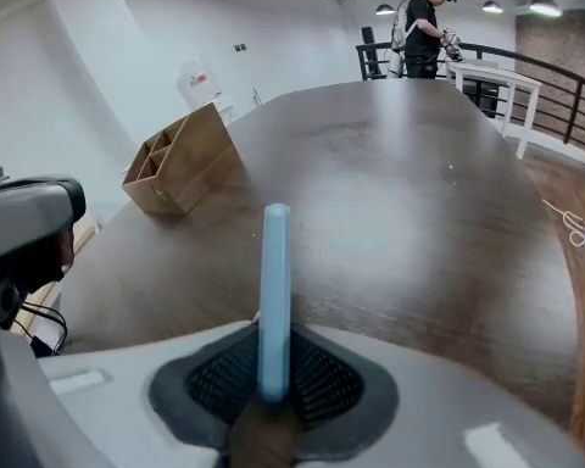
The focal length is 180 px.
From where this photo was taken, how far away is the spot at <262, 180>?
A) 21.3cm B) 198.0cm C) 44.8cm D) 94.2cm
A)
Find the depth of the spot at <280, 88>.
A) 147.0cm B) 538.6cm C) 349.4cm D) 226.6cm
D)
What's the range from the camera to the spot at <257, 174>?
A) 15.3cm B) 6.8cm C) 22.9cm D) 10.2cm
C)
